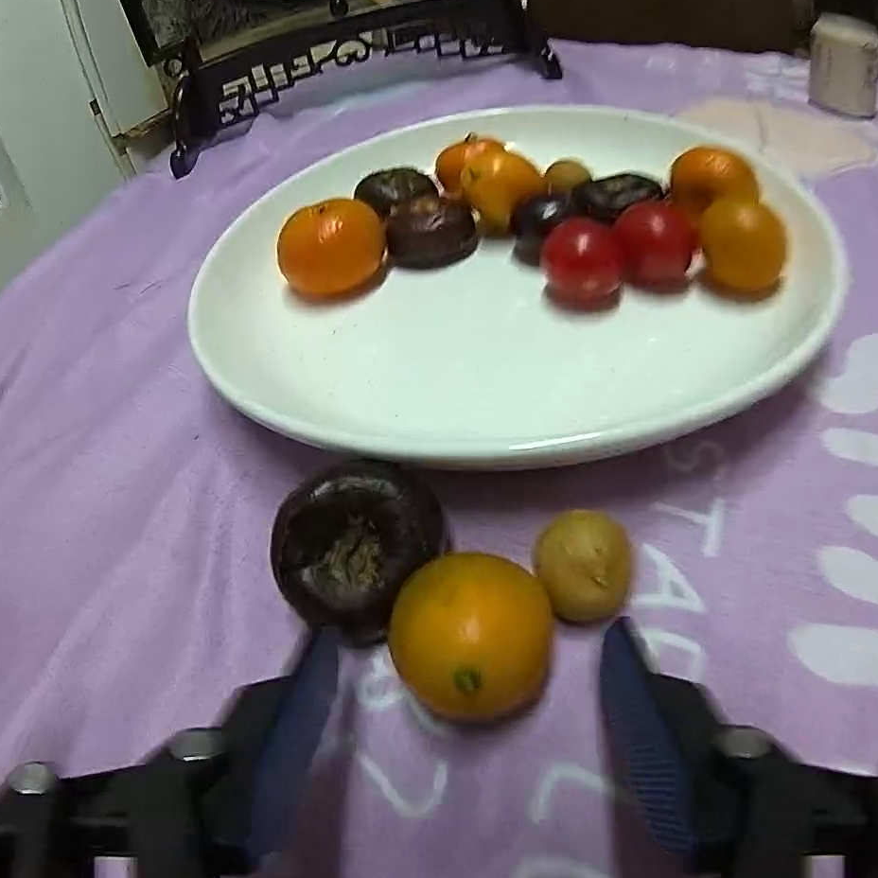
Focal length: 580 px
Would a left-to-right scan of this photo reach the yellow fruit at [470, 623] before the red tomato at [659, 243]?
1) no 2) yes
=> 2)
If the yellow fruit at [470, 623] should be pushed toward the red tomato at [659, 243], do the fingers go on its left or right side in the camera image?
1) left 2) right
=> 1)
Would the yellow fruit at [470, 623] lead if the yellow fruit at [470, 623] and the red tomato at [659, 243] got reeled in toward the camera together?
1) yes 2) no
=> 1)
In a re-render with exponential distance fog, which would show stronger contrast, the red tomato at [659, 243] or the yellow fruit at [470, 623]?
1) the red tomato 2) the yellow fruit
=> 2)
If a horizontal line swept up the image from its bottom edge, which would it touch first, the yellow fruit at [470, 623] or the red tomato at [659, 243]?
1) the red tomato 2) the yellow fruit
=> 2)
